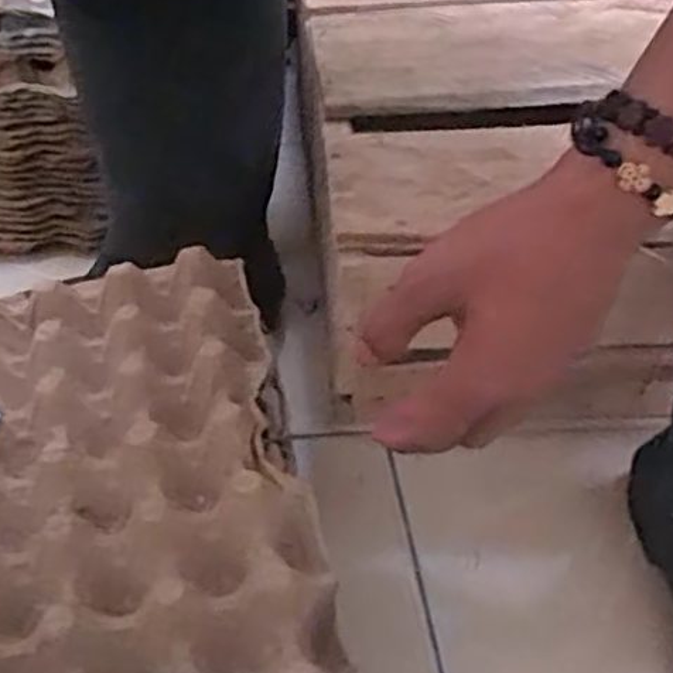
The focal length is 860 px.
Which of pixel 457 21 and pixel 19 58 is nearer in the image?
pixel 19 58

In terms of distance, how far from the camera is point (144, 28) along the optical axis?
19.39 inches

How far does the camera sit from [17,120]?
0.714 meters

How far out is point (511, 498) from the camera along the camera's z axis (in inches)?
27.77

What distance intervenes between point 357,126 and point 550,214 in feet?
1.170

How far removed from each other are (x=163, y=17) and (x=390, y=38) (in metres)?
0.300

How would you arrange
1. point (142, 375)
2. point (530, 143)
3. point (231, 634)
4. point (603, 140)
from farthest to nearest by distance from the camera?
point (530, 143)
point (142, 375)
point (231, 634)
point (603, 140)

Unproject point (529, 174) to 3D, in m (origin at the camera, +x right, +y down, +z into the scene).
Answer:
(0.130, -0.112, 0.615)

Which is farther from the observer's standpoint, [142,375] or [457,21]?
[457,21]

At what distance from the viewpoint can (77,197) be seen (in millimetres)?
780

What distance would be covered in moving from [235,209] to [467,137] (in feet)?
0.583

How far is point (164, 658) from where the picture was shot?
39.7 centimetres

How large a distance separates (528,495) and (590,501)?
4.4 cm

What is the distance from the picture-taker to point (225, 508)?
450 mm

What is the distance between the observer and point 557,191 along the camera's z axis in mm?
347

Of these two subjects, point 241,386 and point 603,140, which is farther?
point 241,386

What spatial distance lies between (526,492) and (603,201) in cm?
40.9

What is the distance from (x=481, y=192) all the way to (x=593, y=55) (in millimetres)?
220

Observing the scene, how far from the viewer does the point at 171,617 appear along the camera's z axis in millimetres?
405

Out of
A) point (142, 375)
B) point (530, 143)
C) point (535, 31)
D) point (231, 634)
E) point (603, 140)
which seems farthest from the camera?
point (535, 31)

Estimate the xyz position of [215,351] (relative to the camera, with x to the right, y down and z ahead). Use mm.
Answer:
(-71, 8, 500)

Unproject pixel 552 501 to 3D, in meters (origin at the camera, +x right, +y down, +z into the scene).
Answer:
(0.160, 0.124, 0.695)

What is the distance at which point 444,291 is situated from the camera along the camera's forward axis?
376mm
